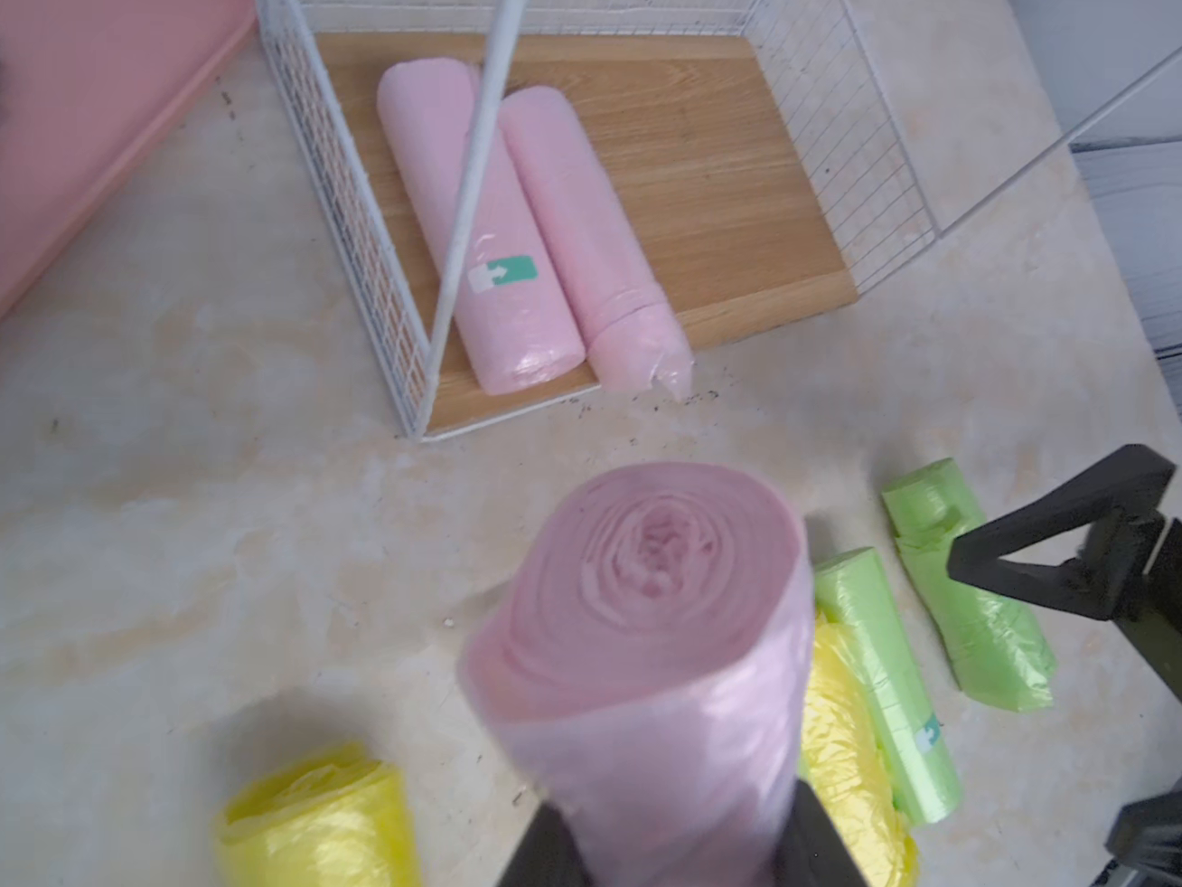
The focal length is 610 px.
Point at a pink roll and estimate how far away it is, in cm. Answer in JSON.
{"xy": [674, 770], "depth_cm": 7.4}
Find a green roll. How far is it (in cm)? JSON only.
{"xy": [855, 601], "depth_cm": 31.2}
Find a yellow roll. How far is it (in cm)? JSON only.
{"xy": [319, 861], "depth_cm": 19.0}
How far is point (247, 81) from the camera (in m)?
0.278
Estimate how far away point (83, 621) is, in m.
0.213
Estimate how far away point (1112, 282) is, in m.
0.578
